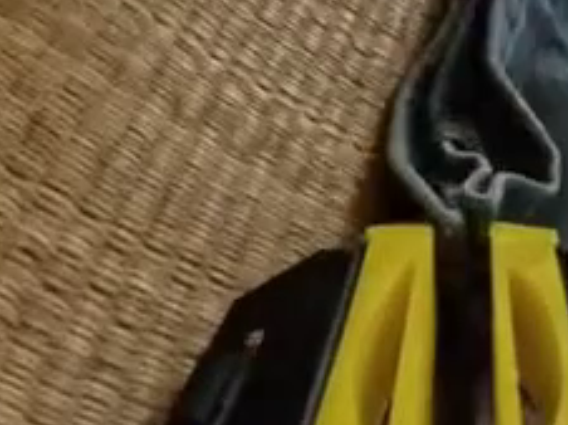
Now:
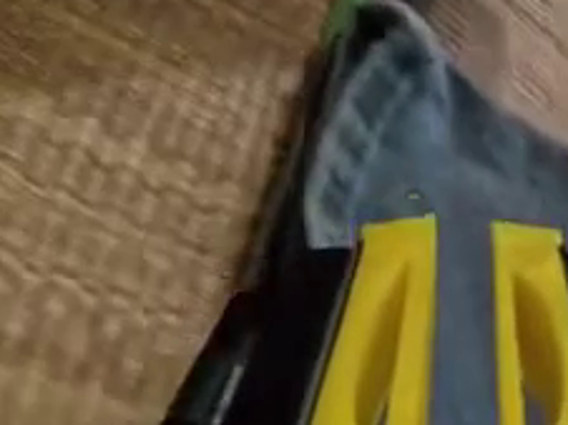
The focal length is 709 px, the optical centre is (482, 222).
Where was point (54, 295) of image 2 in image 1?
[231, 82]
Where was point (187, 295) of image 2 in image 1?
[345, 115]
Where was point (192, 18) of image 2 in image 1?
out of view
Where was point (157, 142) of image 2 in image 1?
out of view
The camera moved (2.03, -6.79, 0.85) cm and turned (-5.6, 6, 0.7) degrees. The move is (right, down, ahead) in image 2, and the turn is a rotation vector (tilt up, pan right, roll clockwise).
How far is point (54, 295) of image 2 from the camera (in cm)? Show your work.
In image 1: (231, 82)
Lens distortion: too large to triangulate
Depth by eye ≈ 14.9 cm
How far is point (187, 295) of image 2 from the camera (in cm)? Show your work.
In image 1: (345, 115)
Lens distortion: too large to triangulate
Depth by eye ≈ 17.6 cm
